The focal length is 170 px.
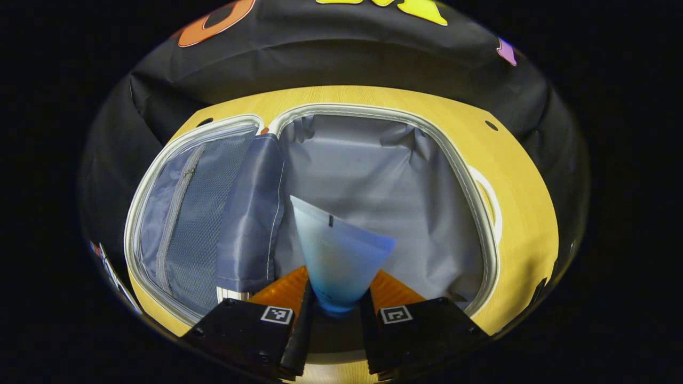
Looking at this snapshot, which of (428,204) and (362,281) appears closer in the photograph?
(362,281)

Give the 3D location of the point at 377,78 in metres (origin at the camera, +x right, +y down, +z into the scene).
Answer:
(0.098, -0.353, 0.342)

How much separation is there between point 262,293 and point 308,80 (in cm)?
48.9

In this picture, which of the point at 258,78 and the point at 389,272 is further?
the point at 258,78

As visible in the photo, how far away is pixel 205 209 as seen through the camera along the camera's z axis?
0.405 ft

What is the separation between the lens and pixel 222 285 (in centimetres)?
7.4

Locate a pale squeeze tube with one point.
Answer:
(337, 256)

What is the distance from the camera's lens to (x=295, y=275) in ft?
0.375

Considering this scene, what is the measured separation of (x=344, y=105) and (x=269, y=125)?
0.094 metres

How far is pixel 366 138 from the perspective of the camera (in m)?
0.217

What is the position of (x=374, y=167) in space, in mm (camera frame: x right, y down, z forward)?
(42, -38, 205)

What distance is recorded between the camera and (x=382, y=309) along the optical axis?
0.066m

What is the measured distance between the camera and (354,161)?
0.683 feet

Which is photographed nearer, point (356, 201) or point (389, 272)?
point (389, 272)

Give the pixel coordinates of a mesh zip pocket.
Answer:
(187, 213)

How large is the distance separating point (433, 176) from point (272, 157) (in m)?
0.176

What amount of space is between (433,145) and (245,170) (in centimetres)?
20.5

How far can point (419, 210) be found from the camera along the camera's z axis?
0.576 feet

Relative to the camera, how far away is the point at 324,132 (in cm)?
21.4
